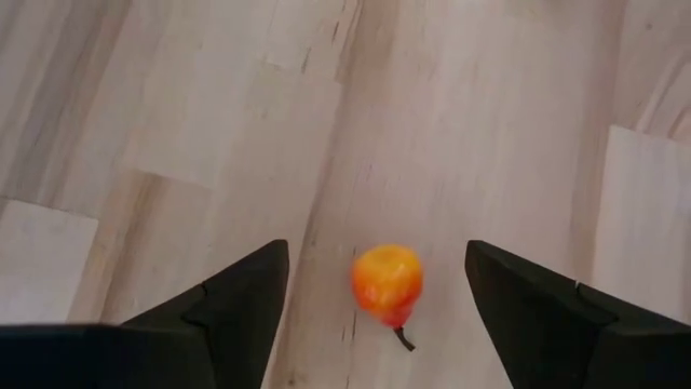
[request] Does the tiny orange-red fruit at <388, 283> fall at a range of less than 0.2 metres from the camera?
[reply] Yes
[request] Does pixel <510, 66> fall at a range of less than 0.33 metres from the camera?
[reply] Yes
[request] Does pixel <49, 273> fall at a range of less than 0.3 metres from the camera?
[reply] Yes
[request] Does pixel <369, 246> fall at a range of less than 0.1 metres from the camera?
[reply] No
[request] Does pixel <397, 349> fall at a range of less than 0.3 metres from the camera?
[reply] Yes
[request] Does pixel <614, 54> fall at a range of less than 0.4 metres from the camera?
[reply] Yes
